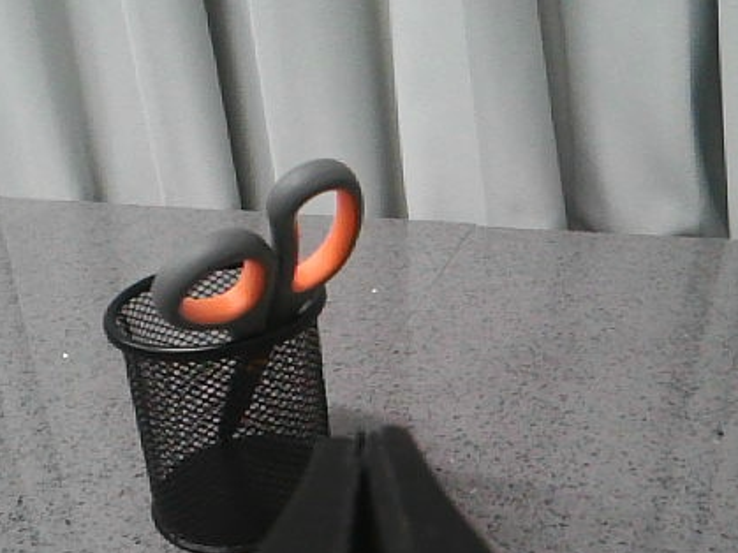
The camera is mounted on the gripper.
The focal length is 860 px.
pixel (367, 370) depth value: 48.2 centimetres
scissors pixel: (272, 249)
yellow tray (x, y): no yellow tray in this image
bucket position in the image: (228, 418)
